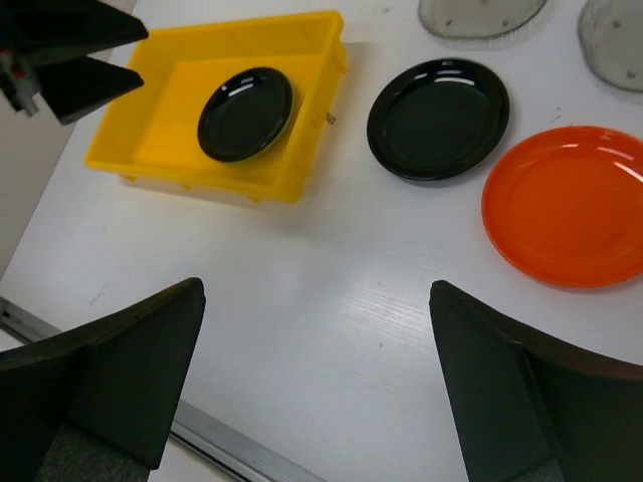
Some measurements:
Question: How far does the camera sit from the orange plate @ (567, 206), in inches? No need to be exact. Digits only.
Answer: 14

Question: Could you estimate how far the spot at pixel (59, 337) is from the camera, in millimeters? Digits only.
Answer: 89

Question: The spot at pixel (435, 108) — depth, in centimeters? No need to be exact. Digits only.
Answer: 44

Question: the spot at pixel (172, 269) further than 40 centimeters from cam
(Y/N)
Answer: Y

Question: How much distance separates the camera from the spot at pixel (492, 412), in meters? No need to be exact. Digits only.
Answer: 0.09

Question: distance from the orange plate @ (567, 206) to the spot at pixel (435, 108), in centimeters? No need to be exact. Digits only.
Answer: 17

